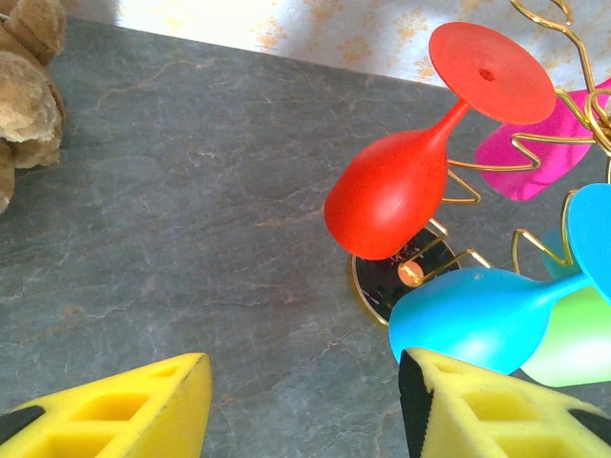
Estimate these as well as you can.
**Question:** Of point (x=73, y=291) and point (x=433, y=258), which sits deeper in the scene?
(A) point (x=433, y=258) (B) point (x=73, y=291)
**Answer:** (A)

**Question:** Of point (x=60, y=178) and point (x=230, y=93), which sits deeper in the scene?
(A) point (x=60, y=178) (B) point (x=230, y=93)
**Answer:** (B)

**Question:** Of point (x=177, y=301) and point (x=422, y=57), which sits deeper in the scene?
(A) point (x=177, y=301) (B) point (x=422, y=57)
**Answer:** (B)

**Question:** Say the depth of point (x=131, y=176).
(A) 45 cm (B) 23 cm
**Answer:** (A)

**Question:** Estimate the real-world distance between point (x=73, y=291) and point (x=131, y=176).
(A) 15 cm (B) 25 cm
**Answer:** (A)

**Question:** how far is it point (x=230, y=93) to point (x=177, y=301)
(A) 15 cm (B) 32 cm (C) 7 cm (D) 3 cm
**Answer:** (B)

